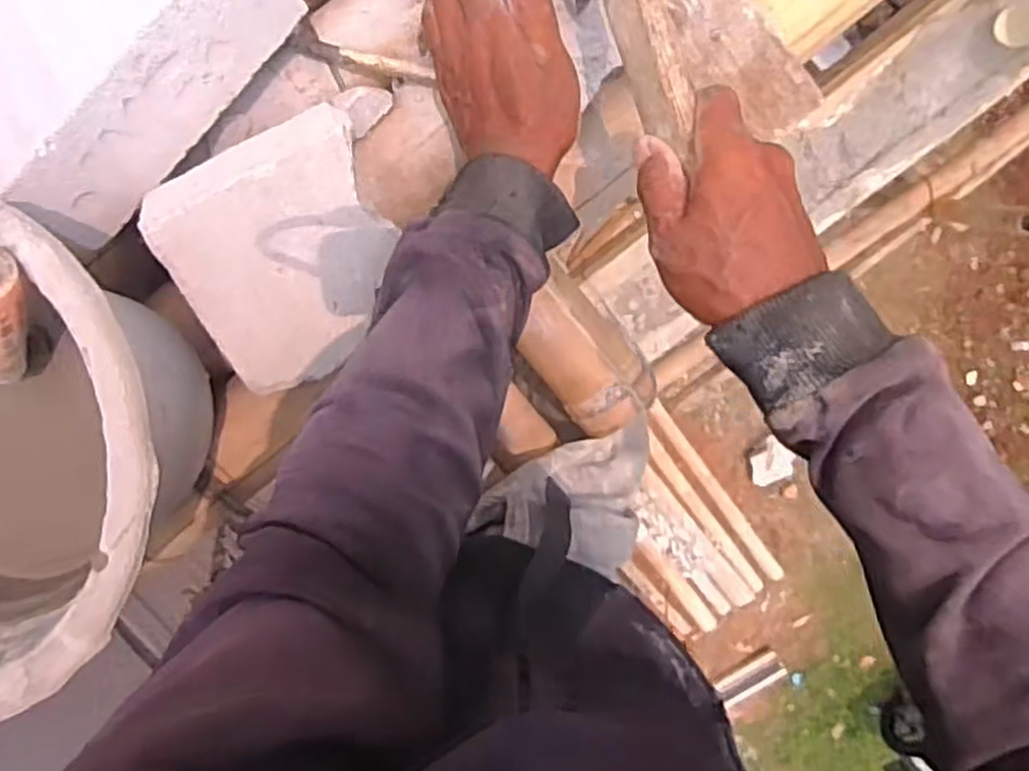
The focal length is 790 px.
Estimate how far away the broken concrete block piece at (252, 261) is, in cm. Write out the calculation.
Endpoints: (138, 229), (390, 103)
Actual span ≈ 16.9 cm
Span in pixels = √((390 - 138)² + (229 - 103)²) = 282 px
Depth = focal length × actual span / span in pixels = 790 × 16.9 / 282 = 47.3 cm
